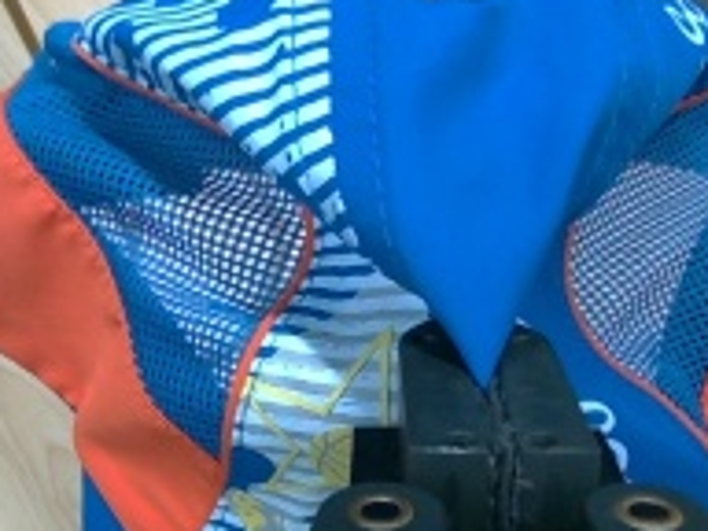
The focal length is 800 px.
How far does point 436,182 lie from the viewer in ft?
0.35

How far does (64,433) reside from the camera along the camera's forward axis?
391 mm

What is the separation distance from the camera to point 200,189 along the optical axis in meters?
0.12

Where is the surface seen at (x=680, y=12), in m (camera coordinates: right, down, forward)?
(0.052, -0.040, 0.129)

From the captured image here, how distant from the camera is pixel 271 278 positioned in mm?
120

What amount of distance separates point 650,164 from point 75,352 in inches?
4.21

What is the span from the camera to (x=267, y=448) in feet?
0.41

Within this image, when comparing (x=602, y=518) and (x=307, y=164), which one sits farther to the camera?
(x=307, y=164)

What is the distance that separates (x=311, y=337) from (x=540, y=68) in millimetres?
52

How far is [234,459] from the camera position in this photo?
0.419ft

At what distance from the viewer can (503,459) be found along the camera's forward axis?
0.263 feet

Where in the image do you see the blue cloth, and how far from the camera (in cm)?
[488,130], 11.3 cm

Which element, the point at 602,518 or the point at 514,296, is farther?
the point at 514,296

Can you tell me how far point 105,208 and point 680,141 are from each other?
0.321 ft

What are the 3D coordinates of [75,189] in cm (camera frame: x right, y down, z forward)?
(-4.5, -1.2, 13.4)

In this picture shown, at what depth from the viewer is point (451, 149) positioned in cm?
11.0

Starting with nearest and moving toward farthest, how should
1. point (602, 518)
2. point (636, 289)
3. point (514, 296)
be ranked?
point (602, 518), point (514, 296), point (636, 289)

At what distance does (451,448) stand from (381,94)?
0.171ft
